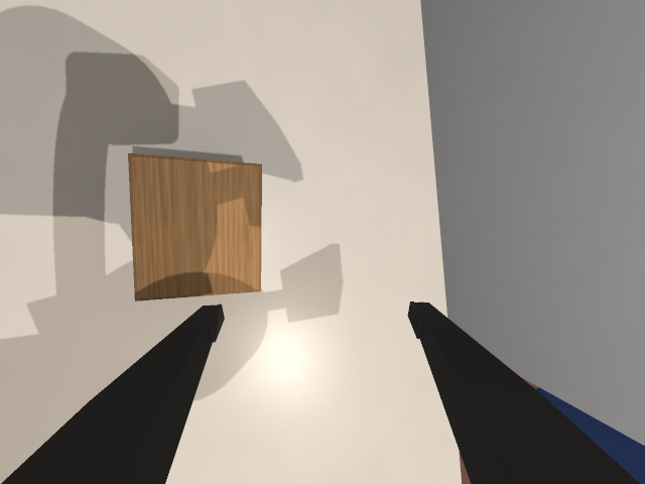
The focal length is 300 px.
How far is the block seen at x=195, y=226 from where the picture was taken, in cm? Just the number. 13.1
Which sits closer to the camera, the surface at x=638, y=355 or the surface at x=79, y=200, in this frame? surface at x=79, y=200
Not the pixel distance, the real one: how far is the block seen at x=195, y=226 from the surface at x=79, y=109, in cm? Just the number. 9.5
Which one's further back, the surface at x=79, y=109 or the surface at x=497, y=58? surface at x=497, y=58
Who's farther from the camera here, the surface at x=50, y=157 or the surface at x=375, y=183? surface at x=375, y=183
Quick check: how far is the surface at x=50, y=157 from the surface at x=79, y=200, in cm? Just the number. 2.3
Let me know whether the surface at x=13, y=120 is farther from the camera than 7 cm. Yes.
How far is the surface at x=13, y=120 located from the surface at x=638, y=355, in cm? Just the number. 68.4
